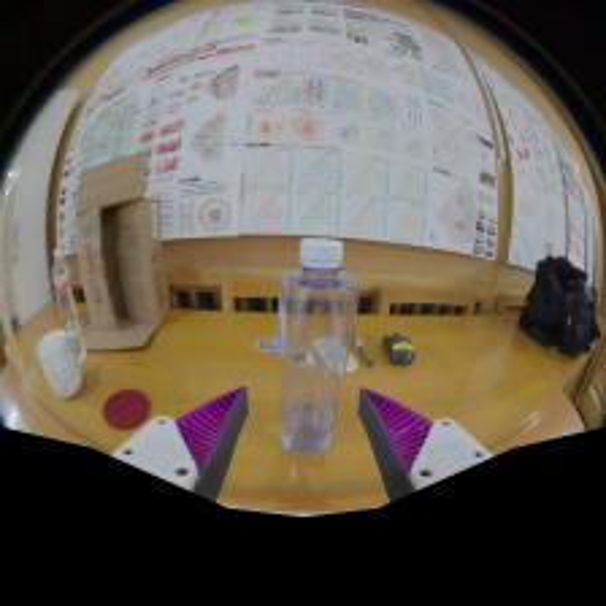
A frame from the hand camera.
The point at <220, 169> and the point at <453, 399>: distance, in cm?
69.6 centimeters
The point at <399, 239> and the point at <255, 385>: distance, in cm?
50.2 centimeters
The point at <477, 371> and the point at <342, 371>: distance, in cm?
36.9 centimeters
